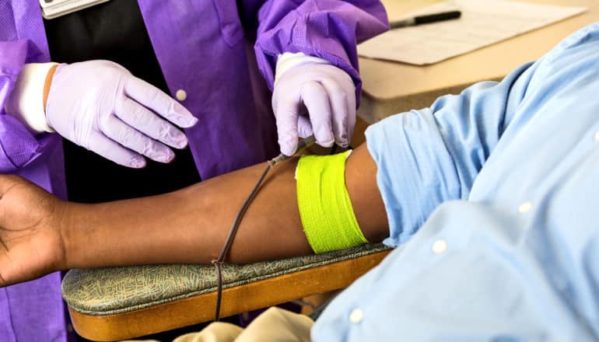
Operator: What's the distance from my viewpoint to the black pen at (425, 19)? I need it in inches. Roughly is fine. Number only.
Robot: 60
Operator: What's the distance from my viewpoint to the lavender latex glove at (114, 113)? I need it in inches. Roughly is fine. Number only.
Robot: 41
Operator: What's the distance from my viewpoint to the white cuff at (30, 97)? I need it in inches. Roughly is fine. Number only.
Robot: 41
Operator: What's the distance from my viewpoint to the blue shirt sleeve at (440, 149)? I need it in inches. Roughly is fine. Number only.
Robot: 35
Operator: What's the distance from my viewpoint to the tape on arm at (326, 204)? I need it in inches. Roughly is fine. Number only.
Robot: 37
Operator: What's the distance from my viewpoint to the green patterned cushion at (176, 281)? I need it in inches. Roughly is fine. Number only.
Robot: 37
